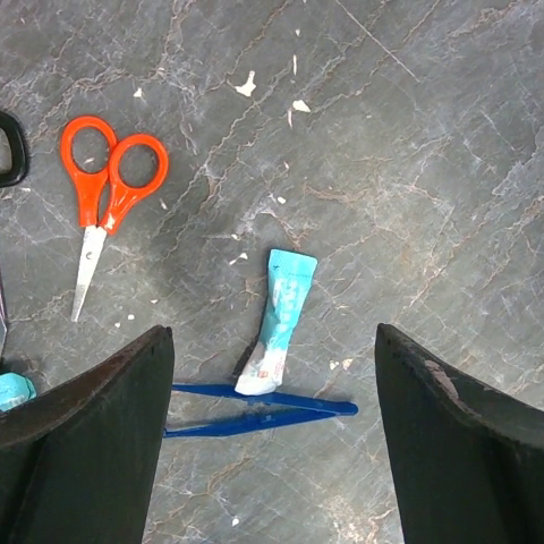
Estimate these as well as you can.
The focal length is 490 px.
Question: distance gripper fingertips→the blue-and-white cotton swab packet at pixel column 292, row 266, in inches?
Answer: 3.3 inches

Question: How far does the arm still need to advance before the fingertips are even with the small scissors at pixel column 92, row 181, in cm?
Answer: 8.4 centimetres

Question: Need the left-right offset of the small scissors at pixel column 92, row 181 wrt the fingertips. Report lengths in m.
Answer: 0.078 metres left

